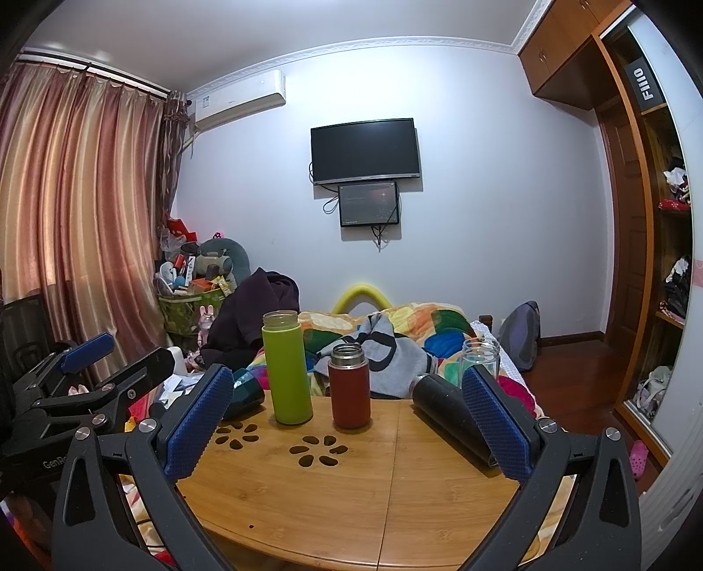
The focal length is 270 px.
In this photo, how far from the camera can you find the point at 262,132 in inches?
72.80

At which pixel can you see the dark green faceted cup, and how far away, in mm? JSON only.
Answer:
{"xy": [246, 393], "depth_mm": 414}

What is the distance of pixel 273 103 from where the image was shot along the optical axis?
175.1cm

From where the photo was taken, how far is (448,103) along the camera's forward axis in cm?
154.4

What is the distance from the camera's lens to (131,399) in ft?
0.302

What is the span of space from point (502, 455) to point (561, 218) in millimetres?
2281

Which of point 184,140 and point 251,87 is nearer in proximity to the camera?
point 251,87

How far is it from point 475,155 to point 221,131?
208.3 cm

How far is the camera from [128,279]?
1473 mm

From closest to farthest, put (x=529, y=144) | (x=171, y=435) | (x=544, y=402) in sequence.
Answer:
1. (x=171, y=435)
2. (x=544, y=402)
3. (x=529, y=144)

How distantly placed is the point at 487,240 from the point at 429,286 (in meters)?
0.546

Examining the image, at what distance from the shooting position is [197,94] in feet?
5.972

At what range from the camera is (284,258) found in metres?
2.020

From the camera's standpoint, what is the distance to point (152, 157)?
1.674 metres

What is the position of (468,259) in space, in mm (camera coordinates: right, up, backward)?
(870, 228, -1769)

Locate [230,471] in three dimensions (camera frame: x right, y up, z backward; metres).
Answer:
(-0.150, -0.236, -0.276)

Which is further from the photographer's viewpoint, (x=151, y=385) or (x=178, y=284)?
(x=178, y=284)

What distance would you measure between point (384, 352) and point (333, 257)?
4.362ft
